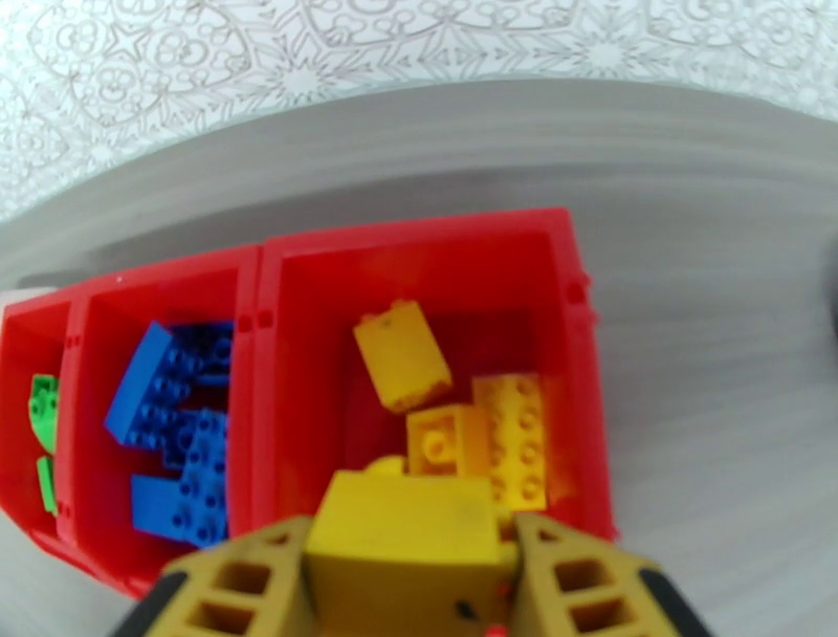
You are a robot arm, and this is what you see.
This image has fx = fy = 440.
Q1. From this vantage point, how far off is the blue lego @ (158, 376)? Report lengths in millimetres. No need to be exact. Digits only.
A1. 184

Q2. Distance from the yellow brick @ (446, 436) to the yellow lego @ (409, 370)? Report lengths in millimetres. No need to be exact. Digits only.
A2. 32

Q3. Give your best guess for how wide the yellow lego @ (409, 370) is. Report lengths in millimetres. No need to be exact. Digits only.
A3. 31

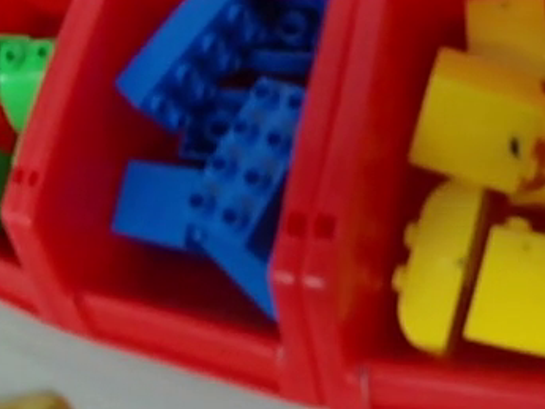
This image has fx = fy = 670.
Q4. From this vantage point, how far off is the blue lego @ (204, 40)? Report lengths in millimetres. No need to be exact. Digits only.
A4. 259

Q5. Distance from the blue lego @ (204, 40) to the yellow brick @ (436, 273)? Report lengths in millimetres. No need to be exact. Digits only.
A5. 127

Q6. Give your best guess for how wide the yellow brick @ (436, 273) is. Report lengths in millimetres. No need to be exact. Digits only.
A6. 22

